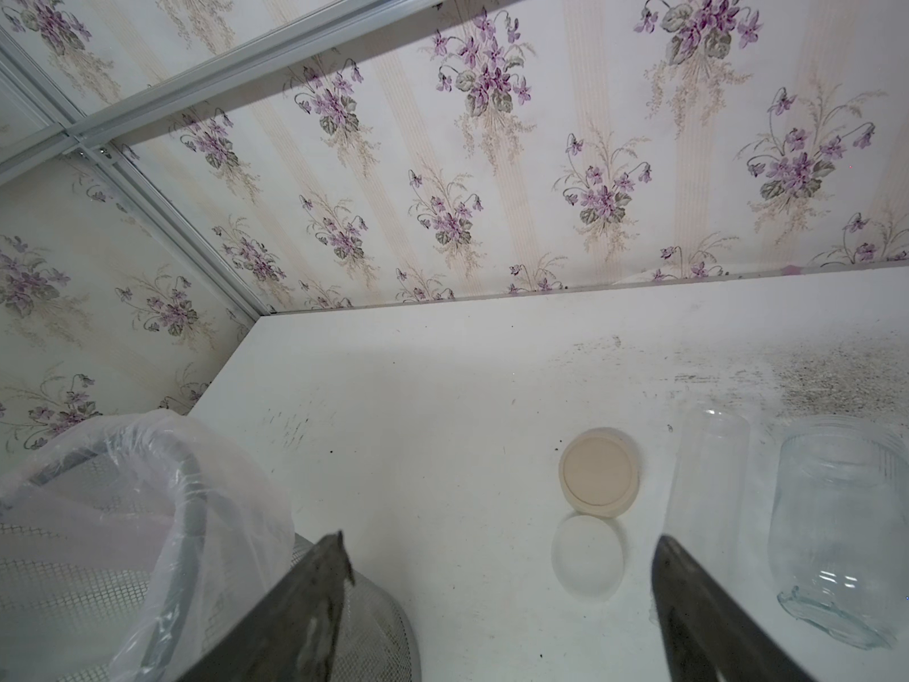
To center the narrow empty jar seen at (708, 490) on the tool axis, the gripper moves 8.0 in to the right and 7.8 in down.
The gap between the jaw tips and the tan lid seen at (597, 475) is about 13.1 in.
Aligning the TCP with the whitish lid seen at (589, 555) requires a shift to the right.
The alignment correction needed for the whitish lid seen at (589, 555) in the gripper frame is 3.4 in to the right and 9.7 in down.
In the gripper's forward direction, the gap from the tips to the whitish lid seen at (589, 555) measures 7.0 in.
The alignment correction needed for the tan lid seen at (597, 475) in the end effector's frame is 4.1 in to the right and 8.3 in down.
